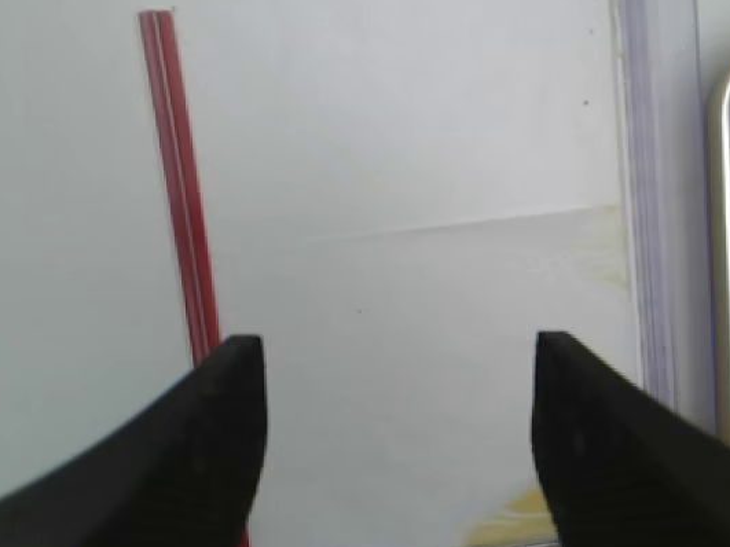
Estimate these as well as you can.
[request] Nearer to camera: point (584, 4), or point (644, 483)?
a. point (644, 483) b. point (584, 4)
[reply] a
[request] If you measured from the camera, how much farther would point (418, 237) be than point (245, 386)?
a. 7.2 centimetres b. 25.2 centimetres c. 13.5 centimetres
[reply] c
[request] What's the distance to point (507, 444) from the camera position?
a. 26.0 centimetres b. 17.8 centimetres
[reply] a
[request] What's the z-distance of point (597, 91) from the camera?
a. 46.8 centimetres b. 23.3 centimetres c. 11.6 centimetres
[reply] b
[request] What is the distance between the camera and point (147, 84)?
a. 2.7 centimetres b. 22.8 centimetres c. 11.2 centimetres d. 5.5 centimetres
[reply] b
[request] Give the 3D distance separating point (507, 444) and point (245, 386).
a. 17.6 centimetres b. 27.2 centimetres
[reply] a
[request] Kindly provide the distance between point (147, 84) and point (418, 237).
a. 41.4 centimetres b. 21.0 centimetres c. 10.6 centimetres
[reply] c
